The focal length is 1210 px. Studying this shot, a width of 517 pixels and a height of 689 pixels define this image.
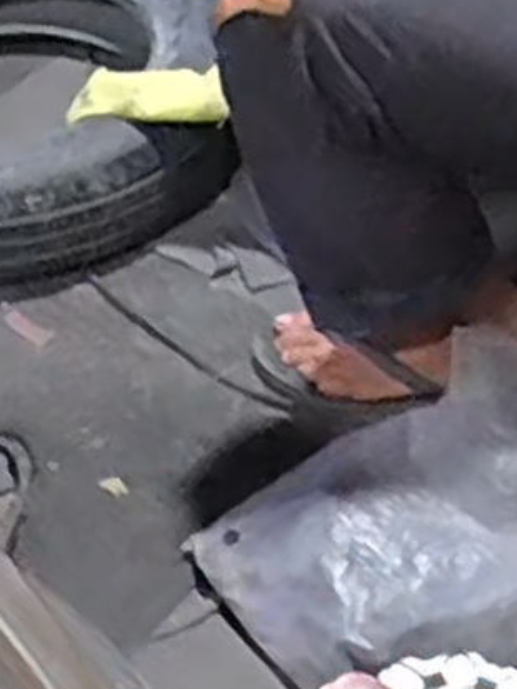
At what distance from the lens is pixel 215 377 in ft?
3.586

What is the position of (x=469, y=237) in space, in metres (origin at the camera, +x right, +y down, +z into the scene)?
(0.153, -0.078, 0.904)

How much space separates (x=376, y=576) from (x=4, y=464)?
13.51 inches

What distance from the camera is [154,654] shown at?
922 millimetres

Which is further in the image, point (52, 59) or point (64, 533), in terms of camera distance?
point (52, 59)

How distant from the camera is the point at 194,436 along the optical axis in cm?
105.3

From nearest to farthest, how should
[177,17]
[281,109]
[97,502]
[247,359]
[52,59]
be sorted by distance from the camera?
[281,109], [97,502], [247,359], [177,17], [52,59]

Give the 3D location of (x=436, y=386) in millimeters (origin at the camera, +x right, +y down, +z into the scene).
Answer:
(149, 35, 1038)

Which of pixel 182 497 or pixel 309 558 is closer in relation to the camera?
pixel 309 558

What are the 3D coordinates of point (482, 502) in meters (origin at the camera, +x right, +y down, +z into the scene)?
(0.161, 0.114, 0.891)

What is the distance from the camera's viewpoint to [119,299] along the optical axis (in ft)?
3.829

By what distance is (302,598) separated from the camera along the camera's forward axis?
0.884m

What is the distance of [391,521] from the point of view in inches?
35.64

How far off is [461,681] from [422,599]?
0.059 metres

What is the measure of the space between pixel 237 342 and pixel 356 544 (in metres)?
0.283

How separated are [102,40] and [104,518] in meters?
0.628

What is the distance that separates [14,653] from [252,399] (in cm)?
67.3

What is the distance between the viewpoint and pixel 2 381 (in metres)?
1.092

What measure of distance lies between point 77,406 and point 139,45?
467mm

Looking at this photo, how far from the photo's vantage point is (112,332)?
113.7 cm

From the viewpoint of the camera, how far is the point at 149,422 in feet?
3.498

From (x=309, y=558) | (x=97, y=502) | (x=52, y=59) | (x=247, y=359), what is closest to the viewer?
(x=309, y=558)

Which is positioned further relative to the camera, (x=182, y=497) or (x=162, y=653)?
(x=182, y=497)
